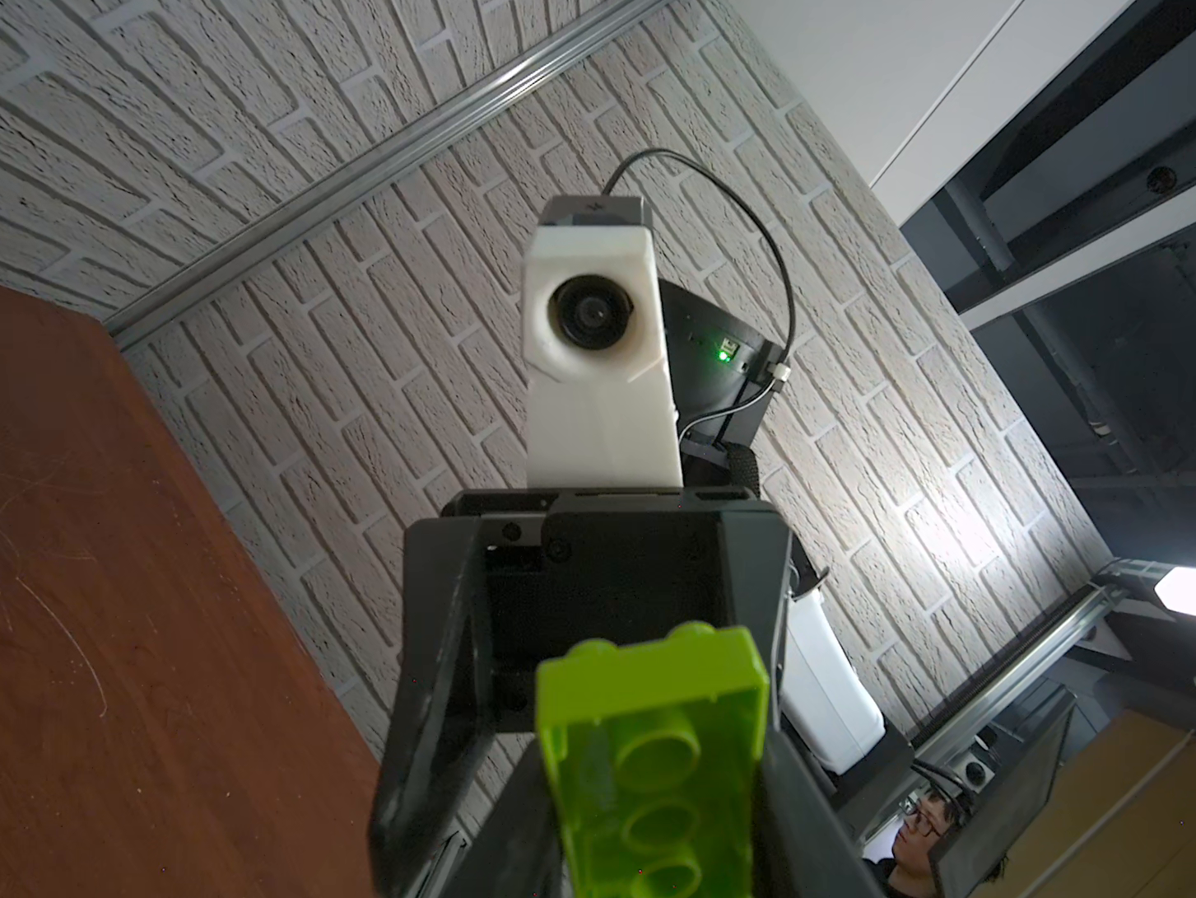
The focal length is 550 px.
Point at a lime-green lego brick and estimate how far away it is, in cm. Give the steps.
Location: (647, 715)
Endpoints: (546, 769), (754, 769)
Size in pixels = 754 - 546 = 208 px
True size ~ 2.9 cm
Distance from the camera = focal length * true size / size in pixels = 550 * 2.9 / 208 = 7.7 cm
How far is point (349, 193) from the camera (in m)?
0.736
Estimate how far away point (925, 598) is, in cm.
78.8
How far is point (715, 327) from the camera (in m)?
0.255
